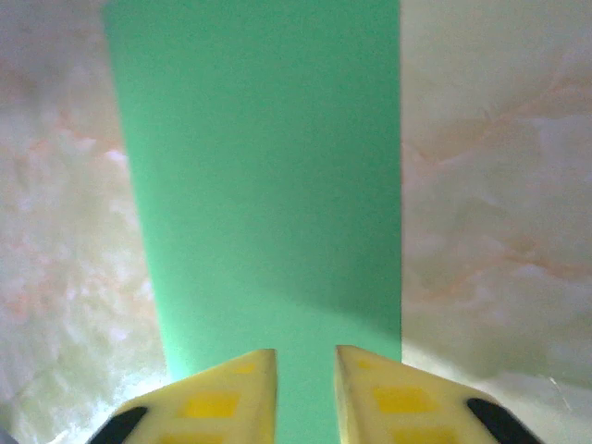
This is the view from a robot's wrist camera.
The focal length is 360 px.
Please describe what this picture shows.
A green sheet lies flat on a pale marbled surface, with the two yellowish fingers of a gripper visible at the bottom of the view.
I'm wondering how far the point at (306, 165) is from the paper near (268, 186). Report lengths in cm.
1.5
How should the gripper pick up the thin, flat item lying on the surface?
It should pinch the item gently at an edge to avoid creasing it.
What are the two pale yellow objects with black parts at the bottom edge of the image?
The fingers of the gripper
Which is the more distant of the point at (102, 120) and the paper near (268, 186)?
point at (102, 120)
